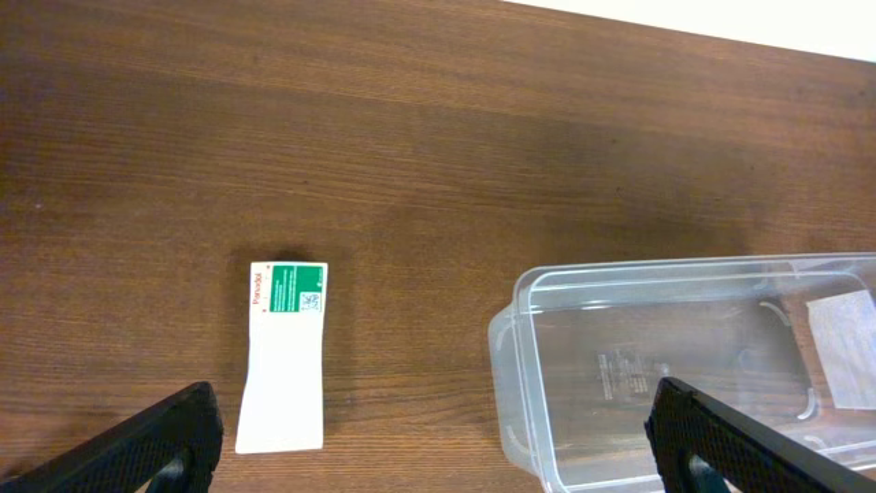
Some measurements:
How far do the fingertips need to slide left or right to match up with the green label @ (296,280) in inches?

3.8 in to the left

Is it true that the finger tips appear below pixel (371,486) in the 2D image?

no

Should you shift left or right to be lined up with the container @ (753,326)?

right

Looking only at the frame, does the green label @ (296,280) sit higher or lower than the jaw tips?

higher

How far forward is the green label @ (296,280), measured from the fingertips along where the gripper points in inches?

around 7.5 in

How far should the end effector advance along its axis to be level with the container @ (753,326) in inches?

around 10.1 in

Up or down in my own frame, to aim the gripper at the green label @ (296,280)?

down

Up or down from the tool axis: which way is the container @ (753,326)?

down

